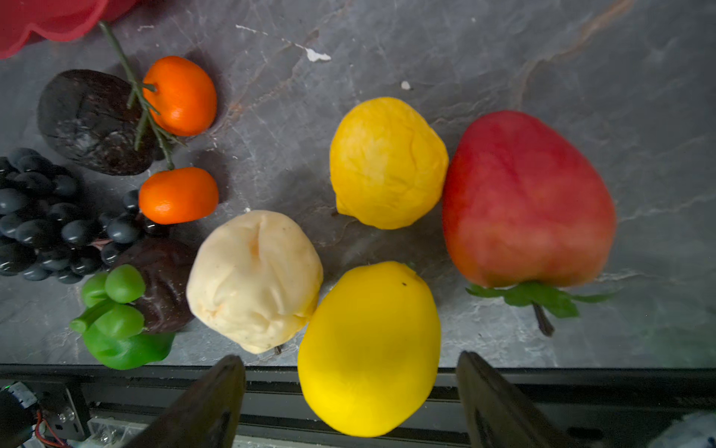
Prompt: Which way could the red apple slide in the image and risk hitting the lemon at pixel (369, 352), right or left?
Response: left

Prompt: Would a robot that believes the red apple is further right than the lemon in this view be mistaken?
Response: no

